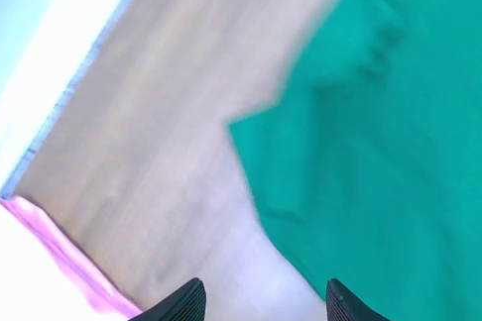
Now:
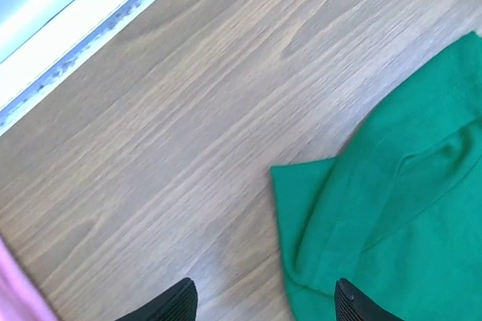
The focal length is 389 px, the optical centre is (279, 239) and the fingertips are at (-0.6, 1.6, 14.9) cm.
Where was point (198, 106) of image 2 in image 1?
[165, 90]
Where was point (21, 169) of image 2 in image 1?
[55, 169]
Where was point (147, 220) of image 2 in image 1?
[147, 187]
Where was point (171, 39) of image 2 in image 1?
[136, 44]
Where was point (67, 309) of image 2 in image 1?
[107, 265]
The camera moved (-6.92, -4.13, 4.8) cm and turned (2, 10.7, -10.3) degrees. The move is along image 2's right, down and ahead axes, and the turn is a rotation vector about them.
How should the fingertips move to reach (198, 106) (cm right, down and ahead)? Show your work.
Same point in image 1: (165, 90)
Lens distortion: small
Without the rotation = (165, 90) rotated by (-2, -10.7, 10.3) degrees = (113, 70)
Parallax in x = 113 − 198 = -85 px
Pixels from centre = 113 − 279 = -166 px
Depth = (focal length × move right − pixels from centre × move ahead) ÷ parallax = (389 × (-6.92) − (-166) × 4.8) ÷ (-85) = (-2691.88 − (-796.8)) ÷ (-85) = -1895.08 ÷ (-85) = 22.3 cm
Right of the camera = (x − centre x) × depth ÷ focal length = (198 − 279) × 22.3 ÷ 389 = -4.6 cm
Down from the camera = (y − centre y) × depth ÷ focal length = (106 − 239) × 22.3 ÷ 389 = -7.6 cm
Offset = (right, down, depth) − fingertips = (-4.6, -7.6, 22.3) − (-0.6, 1.6, 14.9) = (-4.0, -9.2, 7.4) cm
Is that point where the fingertips would close? no
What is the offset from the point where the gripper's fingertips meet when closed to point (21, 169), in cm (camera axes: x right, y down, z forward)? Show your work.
Same point in image 1: (55, 169)
Lens distortion: small
Without the rotation = (55, 169) rotated by (-2, -10.7, 10.3) degrees = (-34, 123)
Parallax in x = -34 − 21 = -55 px
Pixels from centre = -34 − 279 = -313 px
Depth = (focal length × move right − pixels from centre × move ahead) ÷ parallax = (389 × (-6.92) − (-313) × 4.8) ÷ (-55) = (-2691.88 − (-1502.4)) ÷ (-55) = -1189.48 ÷ (-55) = 21.6 cm
Right of the camera ≈ -14.5 cm
Down from the camera ≈ -3.9 cm
Offset = (right, down, depth) − fingertips = (-14.5, -3.9, 21.6) − (-0.6, 1.6, 14.9) = (-13.9, -5.5, 6.7) cm
Is that point where the fingertips would close? no
